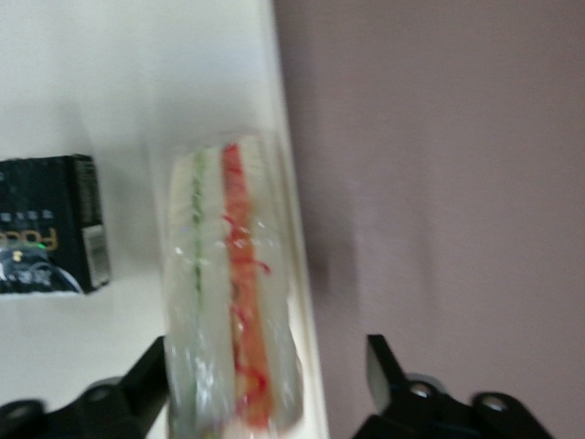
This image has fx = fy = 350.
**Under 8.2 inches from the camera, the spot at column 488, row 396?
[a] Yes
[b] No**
a

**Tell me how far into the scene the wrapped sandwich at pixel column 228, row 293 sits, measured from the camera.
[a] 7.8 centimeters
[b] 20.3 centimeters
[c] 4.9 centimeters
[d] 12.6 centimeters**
d

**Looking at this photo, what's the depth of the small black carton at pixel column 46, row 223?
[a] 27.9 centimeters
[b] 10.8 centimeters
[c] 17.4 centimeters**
c

